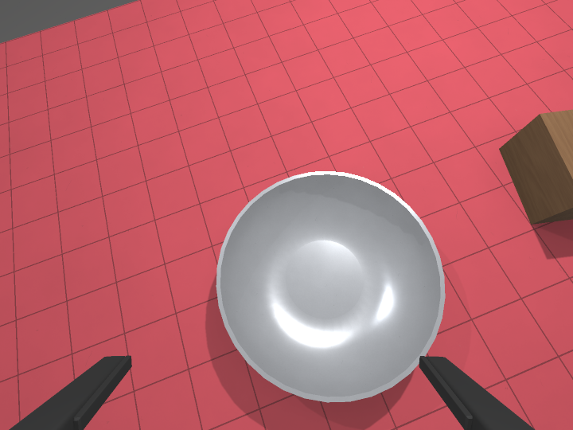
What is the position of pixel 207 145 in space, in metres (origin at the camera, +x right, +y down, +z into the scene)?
(-0.082, -0.072, 0.294)

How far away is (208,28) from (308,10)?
12.5cm

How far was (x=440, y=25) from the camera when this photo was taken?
330 millimetres

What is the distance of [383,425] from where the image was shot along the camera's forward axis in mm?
205

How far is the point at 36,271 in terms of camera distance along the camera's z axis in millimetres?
260

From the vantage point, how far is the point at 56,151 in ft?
0.994

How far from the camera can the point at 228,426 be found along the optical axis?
21.1cm

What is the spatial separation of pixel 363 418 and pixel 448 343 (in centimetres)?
8.6

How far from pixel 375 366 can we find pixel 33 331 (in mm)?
281

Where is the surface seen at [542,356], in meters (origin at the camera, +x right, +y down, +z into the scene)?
(0.192, 0.106, 0.214)

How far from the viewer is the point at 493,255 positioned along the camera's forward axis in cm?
24.0

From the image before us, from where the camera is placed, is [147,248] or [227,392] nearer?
[227,392]

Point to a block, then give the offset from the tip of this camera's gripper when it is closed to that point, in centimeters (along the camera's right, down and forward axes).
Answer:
[543, 166], offset (20.9, -8.9, 13.0)

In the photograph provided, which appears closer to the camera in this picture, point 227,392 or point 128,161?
point 227,392

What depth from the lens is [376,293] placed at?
232 millimetres

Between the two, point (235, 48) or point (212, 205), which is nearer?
point (212, 205)

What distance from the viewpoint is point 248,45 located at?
1.107 feet

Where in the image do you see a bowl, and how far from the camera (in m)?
(330, 287), 0.236 m

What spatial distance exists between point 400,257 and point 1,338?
0.341m
